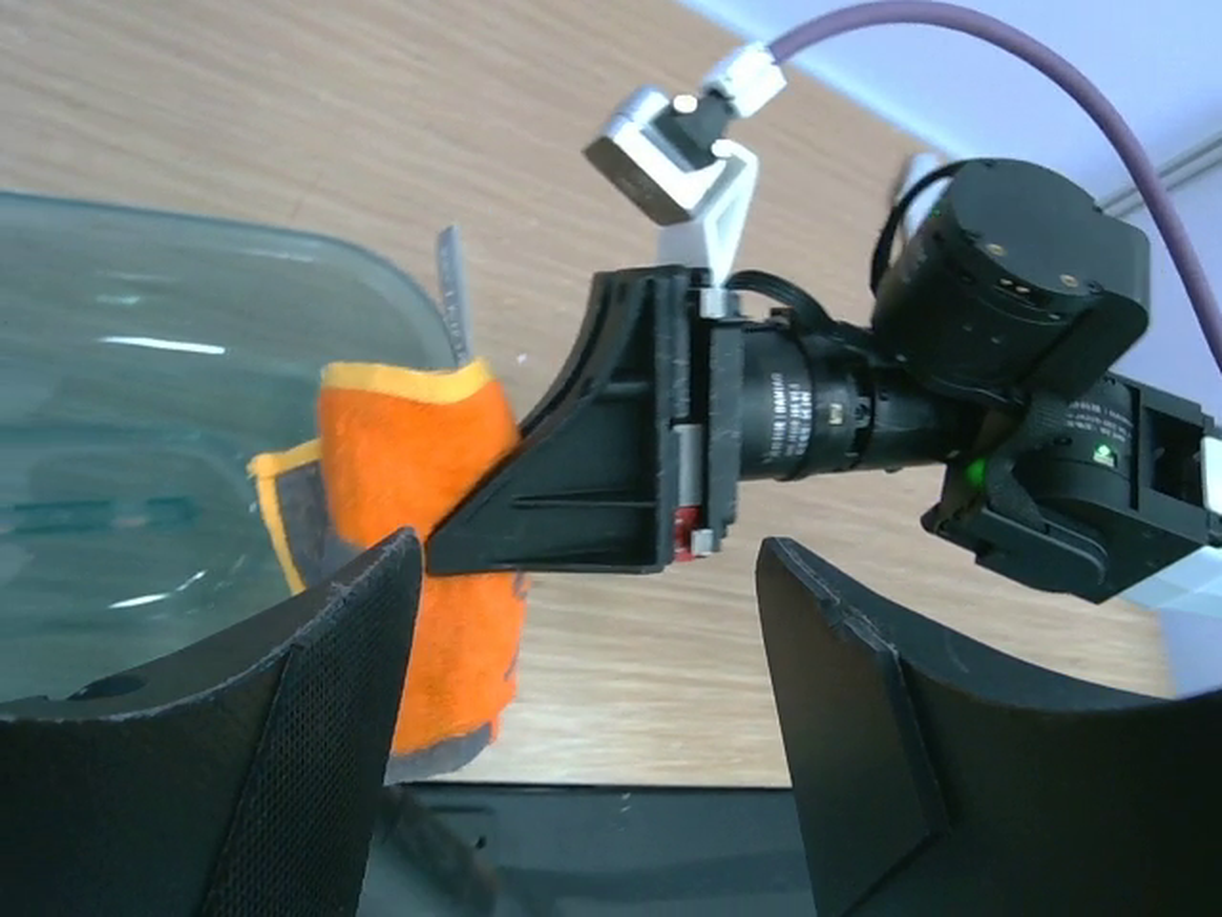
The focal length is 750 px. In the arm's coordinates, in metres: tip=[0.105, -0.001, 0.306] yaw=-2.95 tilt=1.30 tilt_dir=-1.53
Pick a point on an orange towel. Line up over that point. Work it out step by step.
Orange towel: pixel (409, 438)
Spot straight below the gripper: (331, 684)
Gap right in the image ~ -0.019 m (measured parallel to the ground, though from here the point appears right of the landing spot)
Gap up in the image ~ 0.056 m
Image right, in the arm's axes = (cos(yaw), sin(yaw)) = (cos(-2.95), sin(-2.95)) = (-0.982, -0.190)
Image up, in the arm's axes = (-sin(yaw), cos(yaw)) = (0.190, -0.982)
Move = gap right * image right + gap up * image up = -0.019 * (-0.982, -0.190) + 0.056 * (0.190, -0.982) = (0.029, -0.051) m
Goal = tip + move = (0.105, -0.001) + (0.029, -0.051) = (0.134, -0.052) m
Distance to move = sqrt(0.029**2 + (-0.051)**2) = 0.059 m
Lined up to begin with (within 0.02 m)? 0.059 >= 0.02, so no
